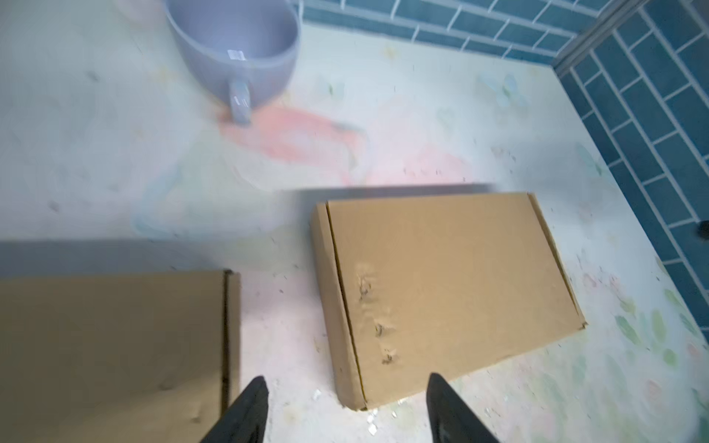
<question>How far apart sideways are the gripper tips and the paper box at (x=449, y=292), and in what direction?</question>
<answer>4.0 inches to the right to line up with the paper box at (x=449, y=292).</answer>
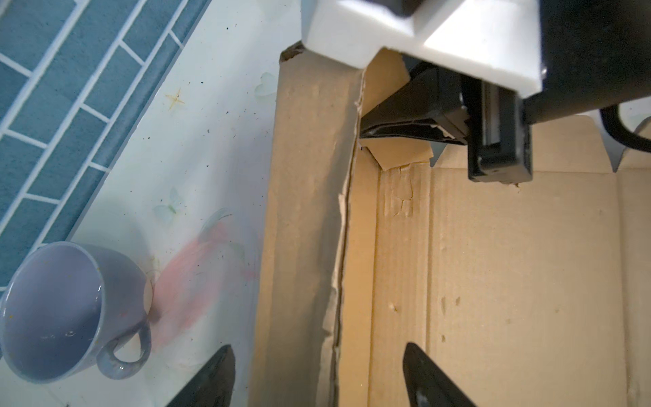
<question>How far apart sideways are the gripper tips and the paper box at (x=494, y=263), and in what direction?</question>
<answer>6.8 inches to the right to line up with the paper box at (x=494, y=263).</answer>
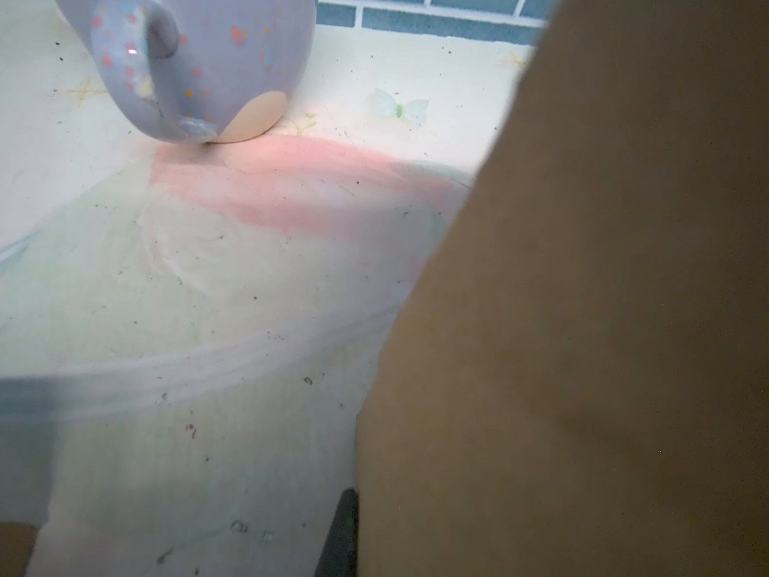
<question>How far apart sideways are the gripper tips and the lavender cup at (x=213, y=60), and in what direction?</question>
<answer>2.4 inches to the left to line up with the lavender cup at (x=213, y=60).</answer>
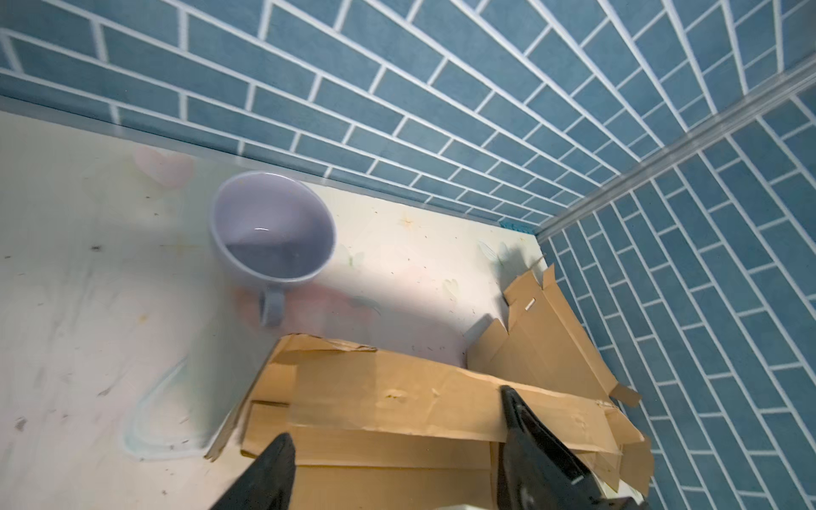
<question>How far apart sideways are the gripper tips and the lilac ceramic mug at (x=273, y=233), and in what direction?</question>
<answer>5.7 inches to the left to line up with the lilac ceramic mug at (x=273, y=233).</answer>
